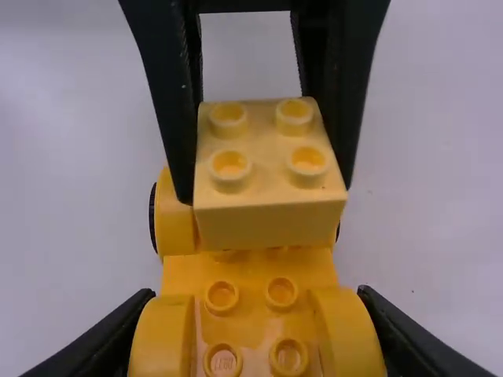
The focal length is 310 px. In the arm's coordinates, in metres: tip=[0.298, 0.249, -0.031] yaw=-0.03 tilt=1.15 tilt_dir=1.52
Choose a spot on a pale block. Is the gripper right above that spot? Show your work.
Pale block: at (267, 216)
Going straight down, the gripper lands at: (254, 305)
Error right in the picture: about 0.002 m
Error up in the picture: about 0.007 m
Picture right, in the arm's axes = (cos(yaw), sin(yaw)) = (cos(-0.03), sin(-0.03)) = (1.000, -0.030)
Picture up, in the arm's axes = (-sin(yaw), cos(yaw)) = (0.030, 1.000)
Move = error right * picture right + error up * picture up = 0.002 * (1.000, -0.030) + 0.007 * (0.030, 1.000) = (0.002, 0.007) m
New position = tip + move = (0.298, 0.249) + (0.002, 0.007) = (0.300, 0.256) m
Distance to move = sqrt(0.002^2 + 0.007^2) = 0.007 m
Lined up (within 0.02 m)? 0.007 < 0.02, so yes
